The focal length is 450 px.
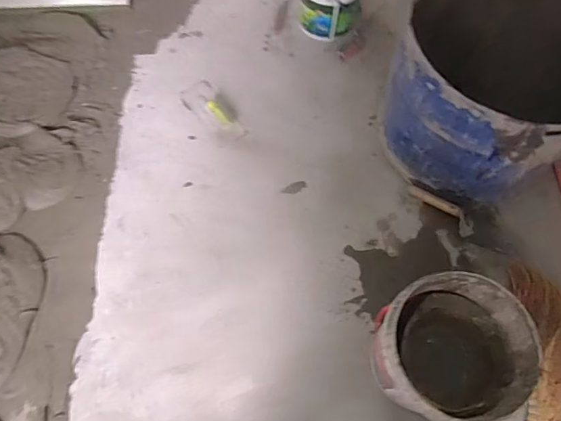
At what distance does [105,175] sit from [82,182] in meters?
0.069

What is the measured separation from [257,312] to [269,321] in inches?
1.67

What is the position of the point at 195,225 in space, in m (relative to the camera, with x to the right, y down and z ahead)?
(-0.255, 0.046, 1.382)

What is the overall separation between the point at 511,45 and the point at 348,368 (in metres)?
1.013

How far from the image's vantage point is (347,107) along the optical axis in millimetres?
1523

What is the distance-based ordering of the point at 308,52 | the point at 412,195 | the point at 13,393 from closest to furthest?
1. the point at 13,393
2. the point at 412,195
3. the point at 308,52

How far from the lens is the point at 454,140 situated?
1.126 meters

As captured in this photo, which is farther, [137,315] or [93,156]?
[93,156]

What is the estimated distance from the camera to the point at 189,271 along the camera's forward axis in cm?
131.7

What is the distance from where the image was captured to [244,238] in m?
1.350

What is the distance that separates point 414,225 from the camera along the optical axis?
4.493 feet

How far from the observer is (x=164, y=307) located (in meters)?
1.277

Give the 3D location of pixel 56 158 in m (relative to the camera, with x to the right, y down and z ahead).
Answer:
(-0.691, -0.162, 1.425)

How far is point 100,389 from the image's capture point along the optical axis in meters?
1.197

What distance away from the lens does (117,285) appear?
1297 millimetres

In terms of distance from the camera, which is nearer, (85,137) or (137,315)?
(137,315)

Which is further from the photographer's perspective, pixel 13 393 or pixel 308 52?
pixel 308 52

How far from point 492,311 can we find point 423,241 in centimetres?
37.8

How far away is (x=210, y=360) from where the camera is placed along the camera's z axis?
122.2 cm

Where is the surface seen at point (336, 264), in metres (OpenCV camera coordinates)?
(0.166, 0.160, 1.324)

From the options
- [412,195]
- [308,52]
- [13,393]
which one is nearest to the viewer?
[13,393]

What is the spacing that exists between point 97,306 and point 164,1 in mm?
1093

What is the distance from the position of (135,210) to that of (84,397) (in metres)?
0.534
